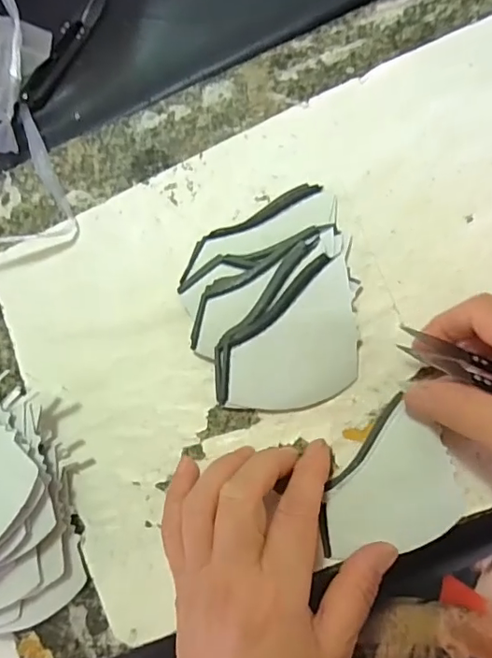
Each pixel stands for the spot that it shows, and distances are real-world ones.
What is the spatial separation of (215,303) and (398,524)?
0.156m

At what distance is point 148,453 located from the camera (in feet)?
0.978

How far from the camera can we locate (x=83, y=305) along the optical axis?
315mm

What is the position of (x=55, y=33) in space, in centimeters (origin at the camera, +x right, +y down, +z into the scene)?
(-13.1, -20.3, 36.7)

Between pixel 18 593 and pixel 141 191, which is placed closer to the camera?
pixel 18 593

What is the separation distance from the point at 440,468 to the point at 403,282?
0.341 ft

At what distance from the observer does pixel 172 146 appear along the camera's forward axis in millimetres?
328

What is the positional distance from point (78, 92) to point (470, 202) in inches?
10.53

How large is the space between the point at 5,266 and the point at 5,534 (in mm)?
162

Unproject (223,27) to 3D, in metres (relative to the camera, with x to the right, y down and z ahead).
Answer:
(-0.016, -0.205, 0.367)

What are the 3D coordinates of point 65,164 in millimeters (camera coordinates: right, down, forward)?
(-114, -104, 333)

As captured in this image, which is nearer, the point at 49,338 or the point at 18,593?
the point at 18,593

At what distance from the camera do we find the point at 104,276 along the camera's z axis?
0.318 metres

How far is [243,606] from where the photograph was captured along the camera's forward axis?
0.230m

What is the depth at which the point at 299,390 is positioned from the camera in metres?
0.287

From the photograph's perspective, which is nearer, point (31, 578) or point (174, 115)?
point (31, 578)

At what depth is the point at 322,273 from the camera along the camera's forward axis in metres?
0.283

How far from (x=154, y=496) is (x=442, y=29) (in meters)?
0.323

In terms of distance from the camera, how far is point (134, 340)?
31.0cm

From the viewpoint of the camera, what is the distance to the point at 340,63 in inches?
12.82

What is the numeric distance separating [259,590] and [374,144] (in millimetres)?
252
